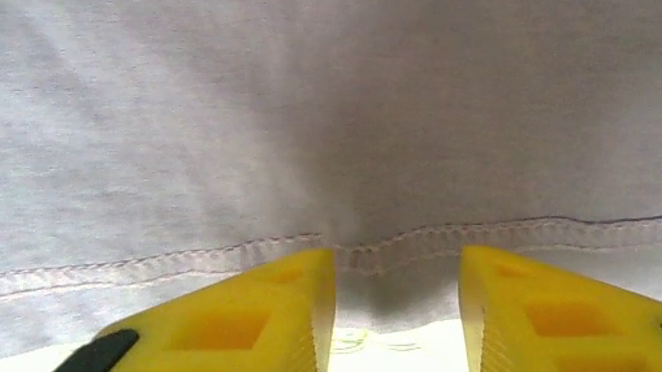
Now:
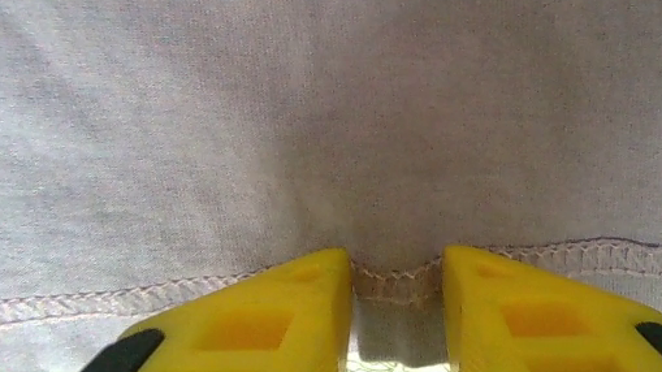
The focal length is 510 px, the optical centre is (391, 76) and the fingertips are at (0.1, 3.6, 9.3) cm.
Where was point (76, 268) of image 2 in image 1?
[80, 242]
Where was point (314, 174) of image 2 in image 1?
[290, 158]
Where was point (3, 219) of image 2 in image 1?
[18, 197]
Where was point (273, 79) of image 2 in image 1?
[254, 74]
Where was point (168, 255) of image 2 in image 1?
[162, 230]
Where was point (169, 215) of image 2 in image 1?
[164, 194]
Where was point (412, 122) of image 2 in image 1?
[376, 112]
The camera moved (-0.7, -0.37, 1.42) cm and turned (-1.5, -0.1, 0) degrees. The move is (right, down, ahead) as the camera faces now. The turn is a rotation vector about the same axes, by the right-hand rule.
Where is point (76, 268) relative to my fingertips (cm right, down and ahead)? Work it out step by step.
In image 1: (80, 242)
Lens distortion: small
With the camera's turn undone = (80, 242) rotated by (1.5, 0.1, 0) degrees = (84, 227)
Parallax in y = 227 - 268 = -41 px
Pixels from centre = 227 - 76 = 151 px
Depth = (focal length * move down - pixels from centre * move ahead) / parallax = (510 * (-0.37) - 151 * 1.42) / (-41) = (-188.7 - 214.42) / (-41) = -403.12 / (-41) = 9.8 cm
Right of the camera ~ -6.2 cm
Down from the camera ~ 3.8 cm
From the fingertips = (right, down, depth) - fingertips = (-6.2, 3.8, 9.8) - (0.1, 3.6, 9.3) = (-6.3, 0.2, 0.5) cm
Is that point where the fingertips would close? no
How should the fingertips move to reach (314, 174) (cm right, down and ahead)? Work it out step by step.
In image 1: (290, 158)
Lens distortion: small
With the camera's turn undone = (290, 158) rotated by (1.5, 0.1, 0) degrees = (291, 144)
Parallax in y = 144 - 174 = -30 px
Pixels from centre = 144 - 76 = 68 px
Depth = (focal length * move down - pixels from centre * move ahead) / parallax = (510 * (-0.37) - 68 * 1.42) / (-30) = (-188.7 - 96.56) / (-30) = -285.26 / (-30) = 9.5 cm
Right of the camera = (x - centre x) * depth / focal length = (314 - 391) * 9.5 / 510 = -1.4 cm
Down from the camera = (y - centre y) * depth / focal length = (174 - 76) * 9.5 / 510 = 1.8 cm
From the fingertips = (right, down, depth) - fingertips = (-1.4, 1.8, 9.5) - (0.1, 3.6, 9.3) = (-1.5, -1.8, 0.2) cm
Is that point where the fingertips would close? maybe
